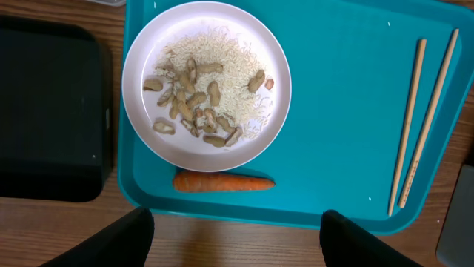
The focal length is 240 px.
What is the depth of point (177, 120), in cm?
28.5
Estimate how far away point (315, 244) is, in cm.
35.9
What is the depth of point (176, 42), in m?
0.262
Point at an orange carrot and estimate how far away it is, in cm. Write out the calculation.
Pixel: (191, 182)
Endpoints: (173, 181), (272, 181)
Span in the image = 272 - 173 = 99 px
Actual span: about 12.4 cm
Depth = focal length * actual span / span in the image = 240 * 12.4 / 99 = 30.1 cm
